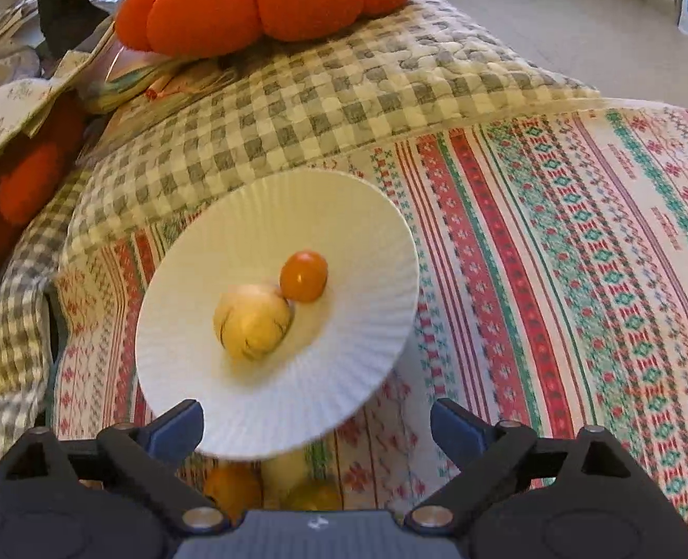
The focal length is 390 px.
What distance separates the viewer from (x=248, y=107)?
13.40 inches

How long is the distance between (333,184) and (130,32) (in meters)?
0.339

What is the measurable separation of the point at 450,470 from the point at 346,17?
41.2 cm

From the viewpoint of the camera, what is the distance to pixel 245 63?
0.398 metres

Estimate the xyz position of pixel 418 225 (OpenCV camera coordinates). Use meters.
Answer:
(0.055, -0.040, 0.284)

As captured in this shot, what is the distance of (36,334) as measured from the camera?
331mm

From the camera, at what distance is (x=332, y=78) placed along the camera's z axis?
1.051 ft

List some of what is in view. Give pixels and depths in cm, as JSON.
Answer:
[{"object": "striped blanket", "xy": [582, 251], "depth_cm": 23.8}]

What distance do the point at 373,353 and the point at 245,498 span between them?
0.386ft

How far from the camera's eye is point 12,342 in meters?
0.328

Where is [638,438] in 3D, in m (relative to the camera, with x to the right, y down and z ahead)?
(0.177, 0.087, 0.166)

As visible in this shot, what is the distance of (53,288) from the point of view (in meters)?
0.366

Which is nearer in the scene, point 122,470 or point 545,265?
point 122,470

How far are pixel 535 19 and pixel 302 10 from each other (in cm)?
131.6

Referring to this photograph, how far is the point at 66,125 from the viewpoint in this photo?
0.456 metres

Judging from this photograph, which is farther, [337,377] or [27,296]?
[27,296]

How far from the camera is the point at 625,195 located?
0.802 feet

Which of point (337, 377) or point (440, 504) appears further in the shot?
point (337, 377)
